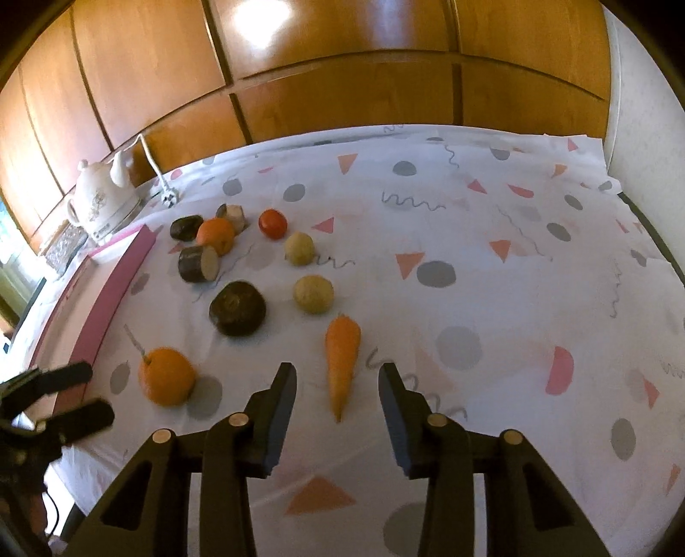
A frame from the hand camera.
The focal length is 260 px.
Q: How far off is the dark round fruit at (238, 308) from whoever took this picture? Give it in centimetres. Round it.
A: I'd say 17 cm.
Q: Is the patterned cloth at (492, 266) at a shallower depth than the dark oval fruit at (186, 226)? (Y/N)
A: Y
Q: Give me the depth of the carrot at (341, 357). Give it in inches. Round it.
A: I'd say 6 in.
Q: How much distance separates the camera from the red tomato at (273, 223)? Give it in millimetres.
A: The red tomato at (273, 223) sits about 238 mm away.
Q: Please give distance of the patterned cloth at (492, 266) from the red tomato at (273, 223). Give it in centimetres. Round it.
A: Straight line: 20 cm.
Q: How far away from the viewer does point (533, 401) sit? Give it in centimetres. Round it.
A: Looks like 11 cm.
